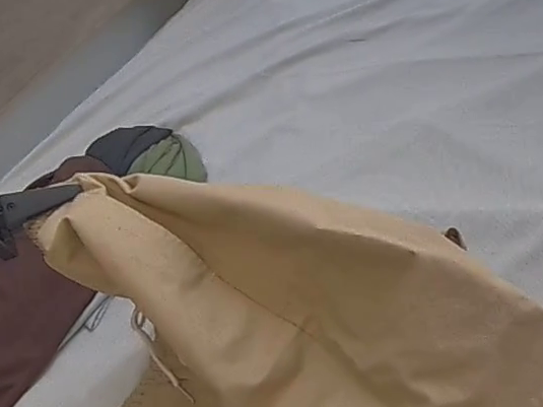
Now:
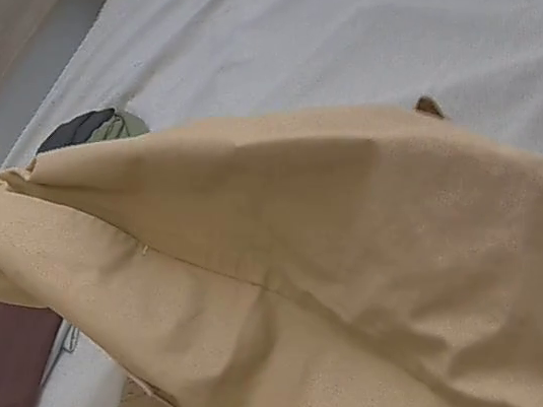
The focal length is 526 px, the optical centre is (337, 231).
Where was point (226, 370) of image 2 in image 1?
[262, 383]
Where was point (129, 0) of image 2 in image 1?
[196, 25]
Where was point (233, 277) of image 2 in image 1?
[280, 316]
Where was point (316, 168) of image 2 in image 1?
[367, 260]
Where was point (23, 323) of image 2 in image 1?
[58, 293]
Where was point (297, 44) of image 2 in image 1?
[350, 131]
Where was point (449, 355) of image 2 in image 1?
out of view
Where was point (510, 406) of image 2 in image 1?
out of view
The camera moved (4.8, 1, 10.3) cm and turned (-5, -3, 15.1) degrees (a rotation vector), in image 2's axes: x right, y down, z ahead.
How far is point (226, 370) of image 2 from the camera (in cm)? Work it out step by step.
In image 1: (262, 383)
Lens distortion: small
Without the rotation = (262, 383) rotated by (5, 3, -15.1) degrees = (326, 345)
Shift in x = 326 − 226 = 100 px
Pixels from centre = 326 − 337 = -11 px
Depth = (focal length × move right − pixels from centre × move ahead) ÷ shift = (526 × 4.8 − (-11) × 10.3) ÷ 100 = (2524.8 − (-113.3)) ÷ 100 = 2638.1 ÷ 100 = 26.4 cm
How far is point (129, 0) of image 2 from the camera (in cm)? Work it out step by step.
In image 1: (196, 25)
Lens distortion: too large to triangulate
Depth by eye ≈ 98.9 cm
